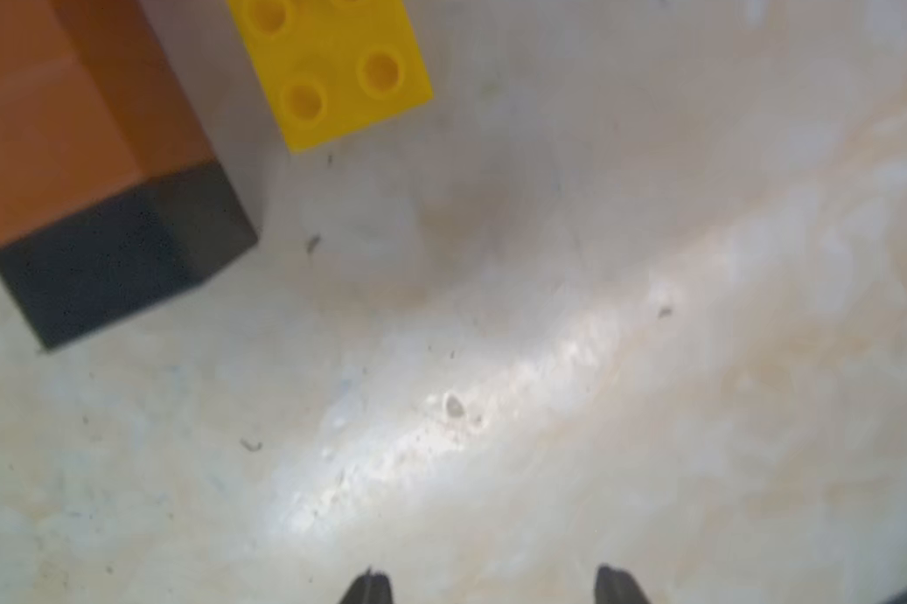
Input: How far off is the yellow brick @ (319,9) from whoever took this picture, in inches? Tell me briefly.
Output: Approximately 4.2 inches.
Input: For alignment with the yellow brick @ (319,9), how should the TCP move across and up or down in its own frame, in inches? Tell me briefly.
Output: Approximately 1.3 inches left and 3.0 inches up.
